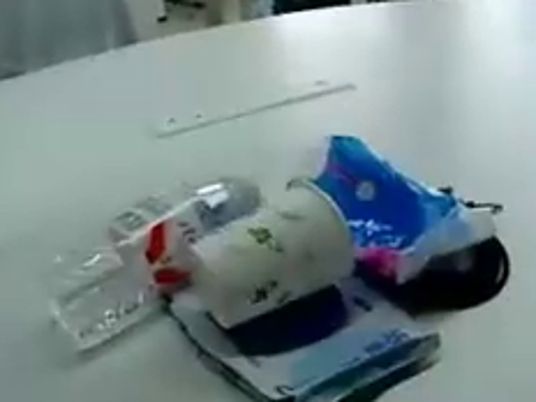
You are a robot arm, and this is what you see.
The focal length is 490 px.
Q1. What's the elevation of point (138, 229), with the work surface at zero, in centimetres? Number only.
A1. 5.5

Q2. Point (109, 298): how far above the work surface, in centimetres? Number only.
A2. 1.7

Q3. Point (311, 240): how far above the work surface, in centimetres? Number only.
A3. 6.4

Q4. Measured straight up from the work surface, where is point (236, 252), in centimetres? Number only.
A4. 6.7

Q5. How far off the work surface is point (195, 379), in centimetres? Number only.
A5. 0.0

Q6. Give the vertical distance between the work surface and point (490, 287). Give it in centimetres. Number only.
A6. 0.0

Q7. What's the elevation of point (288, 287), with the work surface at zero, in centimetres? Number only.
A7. 4.5

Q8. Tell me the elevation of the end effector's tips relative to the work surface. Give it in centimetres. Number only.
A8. 11.8

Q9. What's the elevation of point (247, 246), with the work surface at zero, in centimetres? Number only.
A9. 6.8

